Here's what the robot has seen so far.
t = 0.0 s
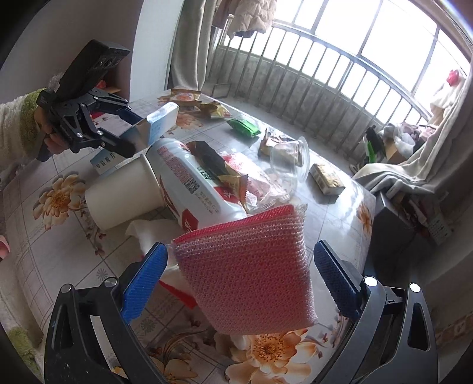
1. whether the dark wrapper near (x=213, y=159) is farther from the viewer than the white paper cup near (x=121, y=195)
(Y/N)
Y
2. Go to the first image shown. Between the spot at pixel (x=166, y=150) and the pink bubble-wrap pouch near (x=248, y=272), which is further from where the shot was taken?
The spot at pixel (x=166, y=150)
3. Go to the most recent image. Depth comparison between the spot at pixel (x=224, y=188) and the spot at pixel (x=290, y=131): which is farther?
The spot at pixel (x=290, y=131)
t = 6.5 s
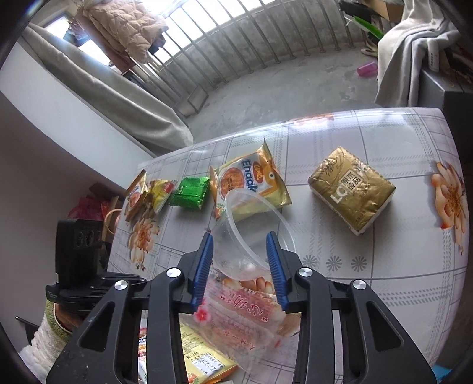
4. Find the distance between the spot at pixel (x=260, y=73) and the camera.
About 128.7 centimeters
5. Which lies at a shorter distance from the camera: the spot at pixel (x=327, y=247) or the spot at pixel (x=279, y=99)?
The spot at pixel (x=327, y=247)
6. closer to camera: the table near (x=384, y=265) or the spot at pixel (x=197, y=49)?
The table near (x=384, y=265)
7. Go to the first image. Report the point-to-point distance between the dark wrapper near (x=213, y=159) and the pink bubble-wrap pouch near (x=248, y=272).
About 12.5 centimeters
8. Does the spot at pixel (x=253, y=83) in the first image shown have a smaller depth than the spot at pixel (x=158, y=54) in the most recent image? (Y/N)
N
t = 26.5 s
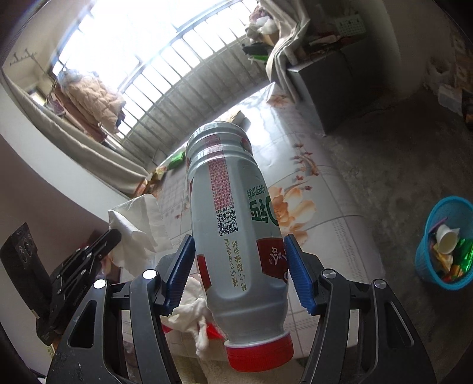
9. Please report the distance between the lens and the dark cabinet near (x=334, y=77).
About 61.9 centimeters
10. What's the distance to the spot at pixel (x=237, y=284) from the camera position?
About 8.4 centimeters
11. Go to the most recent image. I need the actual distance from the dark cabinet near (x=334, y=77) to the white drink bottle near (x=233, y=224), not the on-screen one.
About 87.1 centimeters
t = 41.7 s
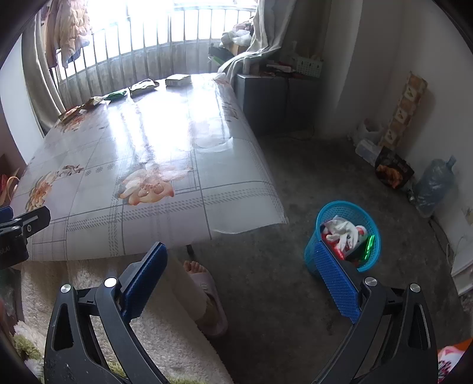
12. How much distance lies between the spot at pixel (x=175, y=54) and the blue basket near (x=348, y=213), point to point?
About 205.0 centimeters
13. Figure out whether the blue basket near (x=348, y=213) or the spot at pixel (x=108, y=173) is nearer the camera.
The spot at pixel (x=108, y=173)
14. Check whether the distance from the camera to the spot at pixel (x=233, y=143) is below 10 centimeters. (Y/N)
N
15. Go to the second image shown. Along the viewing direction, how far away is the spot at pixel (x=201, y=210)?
About 26.1 centimeters
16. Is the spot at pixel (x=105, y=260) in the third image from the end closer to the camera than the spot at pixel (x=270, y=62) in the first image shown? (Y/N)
Y
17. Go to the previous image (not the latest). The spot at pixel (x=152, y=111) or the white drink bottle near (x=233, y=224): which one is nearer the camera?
The white drink bottle near (x=233, y=224)
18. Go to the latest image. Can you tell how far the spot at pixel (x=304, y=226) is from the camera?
About 70.2 centimeters
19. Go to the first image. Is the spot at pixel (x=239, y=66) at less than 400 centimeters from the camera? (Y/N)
Y
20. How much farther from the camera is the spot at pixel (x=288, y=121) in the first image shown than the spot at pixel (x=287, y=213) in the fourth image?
100.7 centimeters
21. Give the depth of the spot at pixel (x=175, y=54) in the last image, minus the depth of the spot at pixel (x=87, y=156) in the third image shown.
45.7 centimeters
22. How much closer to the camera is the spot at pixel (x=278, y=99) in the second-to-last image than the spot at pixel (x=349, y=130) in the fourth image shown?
77.7 centimeters
